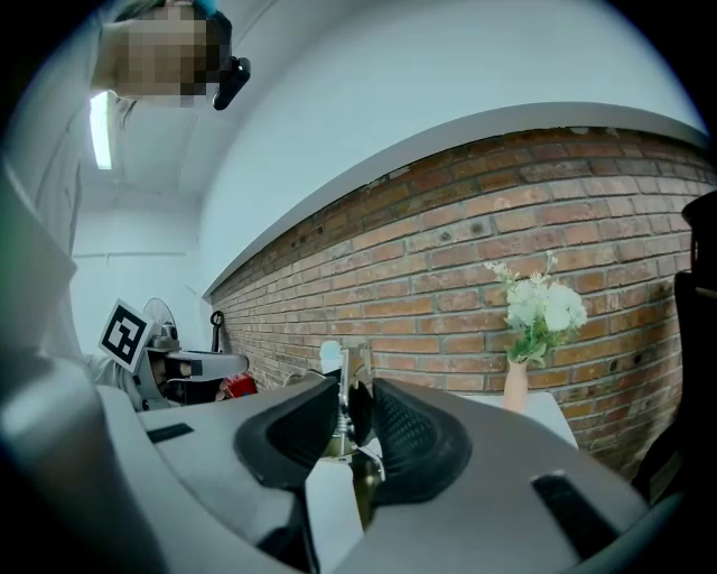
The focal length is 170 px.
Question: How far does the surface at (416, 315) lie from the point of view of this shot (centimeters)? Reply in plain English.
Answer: It's roughly 47.5 cm from the lens.

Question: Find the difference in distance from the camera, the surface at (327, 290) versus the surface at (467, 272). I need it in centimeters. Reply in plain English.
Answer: Close to 27.4 cm.

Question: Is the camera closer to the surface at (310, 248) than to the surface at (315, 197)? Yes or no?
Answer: No

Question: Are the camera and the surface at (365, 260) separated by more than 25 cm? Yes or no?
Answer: Yes

